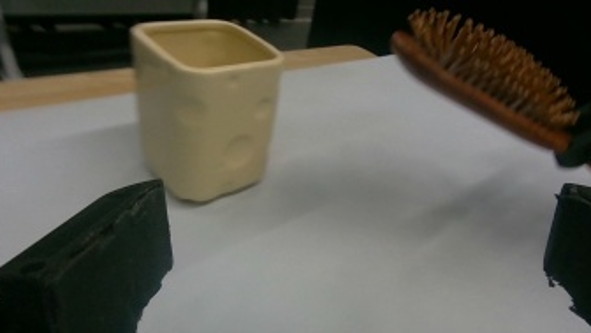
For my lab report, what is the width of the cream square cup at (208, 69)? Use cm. 9.8 centimeters
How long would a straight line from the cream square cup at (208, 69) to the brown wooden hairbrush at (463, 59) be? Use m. 0.166 meters
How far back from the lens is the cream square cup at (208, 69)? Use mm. 225 millimeters
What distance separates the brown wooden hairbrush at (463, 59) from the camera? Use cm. 25.5 centimeters
